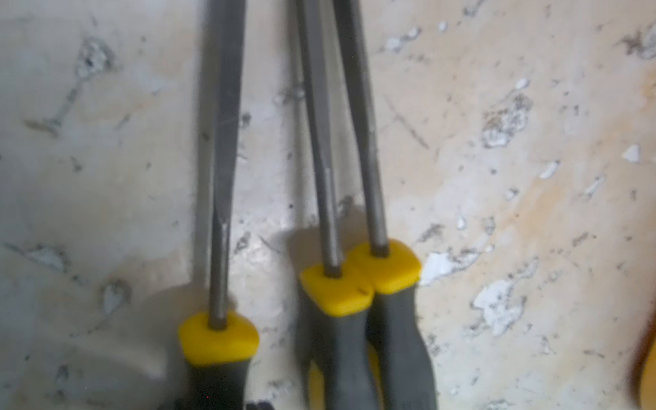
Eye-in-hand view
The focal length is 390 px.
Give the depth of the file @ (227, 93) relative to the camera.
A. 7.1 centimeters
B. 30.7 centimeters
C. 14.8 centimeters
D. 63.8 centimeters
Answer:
A.
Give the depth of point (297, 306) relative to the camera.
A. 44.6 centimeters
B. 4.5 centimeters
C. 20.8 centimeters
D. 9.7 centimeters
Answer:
D.
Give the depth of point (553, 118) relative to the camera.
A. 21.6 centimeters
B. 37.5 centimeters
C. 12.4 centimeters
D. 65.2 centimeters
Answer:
C.
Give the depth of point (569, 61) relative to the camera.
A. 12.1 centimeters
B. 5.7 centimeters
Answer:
A.
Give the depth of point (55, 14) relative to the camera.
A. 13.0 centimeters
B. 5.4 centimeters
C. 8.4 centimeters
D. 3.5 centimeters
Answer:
B.
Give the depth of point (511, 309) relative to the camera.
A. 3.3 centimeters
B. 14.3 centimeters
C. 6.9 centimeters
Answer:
B.
